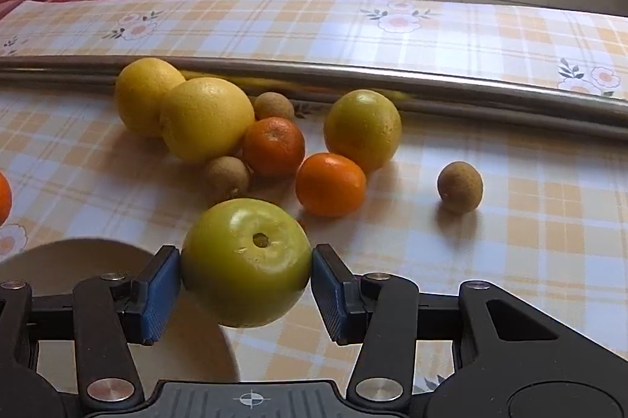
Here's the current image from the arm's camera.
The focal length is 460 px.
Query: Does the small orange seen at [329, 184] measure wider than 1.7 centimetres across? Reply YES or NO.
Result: YES
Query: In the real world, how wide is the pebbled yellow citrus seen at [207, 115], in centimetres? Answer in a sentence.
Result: The real width of the pebbled yellow citrus seen at [207, 115] is roughly 5.7 centimetres.
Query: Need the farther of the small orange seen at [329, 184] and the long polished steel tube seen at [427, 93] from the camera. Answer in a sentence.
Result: Comparing the small orange seen at [329, 184] with the long polished steel tube seen at [427, 93], the object at greater depth is the long polished steel tube.
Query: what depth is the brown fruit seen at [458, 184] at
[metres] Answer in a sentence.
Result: The brown fruit seen at [458, 184] is at a depth of 0.223 metres.
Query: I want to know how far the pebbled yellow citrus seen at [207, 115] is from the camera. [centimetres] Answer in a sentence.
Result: The pebbled yellow citrus seen at [207, 115] sits 26.9 centimetres from the camera.
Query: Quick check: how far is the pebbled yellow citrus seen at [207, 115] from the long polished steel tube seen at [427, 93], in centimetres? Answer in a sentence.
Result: The distance separating the pebbled yellow citrus seen at [207, 115] and the long polished steel tube seen at [427, 93] is roughly 13.9 centimetres.
